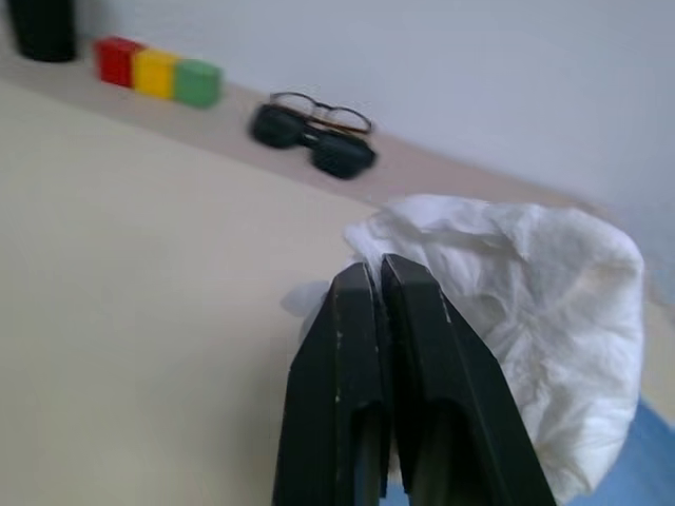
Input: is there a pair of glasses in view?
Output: yes, there's a dark pair near the wall.
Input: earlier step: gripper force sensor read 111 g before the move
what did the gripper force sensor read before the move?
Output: it read 111 g before the move.
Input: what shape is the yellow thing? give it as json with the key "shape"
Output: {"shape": "cube"}
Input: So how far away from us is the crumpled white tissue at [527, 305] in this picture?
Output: 8.9 cm
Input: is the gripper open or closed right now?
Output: closed, or nearly so
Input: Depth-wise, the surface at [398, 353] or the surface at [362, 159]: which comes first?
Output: the surface at [398, 353]
